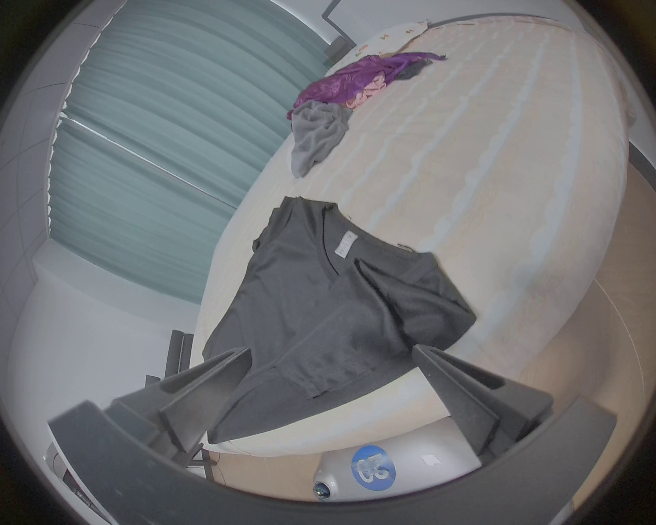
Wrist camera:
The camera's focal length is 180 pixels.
Compare point 426,142 with point 366,163: which one is closer to the camera?
Answer: Point 426,142
From this vantage point, how far off is point 187,191?
Answer: 51.0 inches
Of point 273,422 and point 475,156, which is a longer way from the camera?
Answer: Point 273,422
Along the viewing direction, how far away is point 255,116?
Answer: 43.9 inches
Let me know the depth of point 336,216.
Answer: 10.0 inches
How far apart are point 366,163 and point 336,216 in real space, point to point?
Answer: 4.1 inches
what is distance between point 426,142 and point 187,191
Answer: 73.8 inches
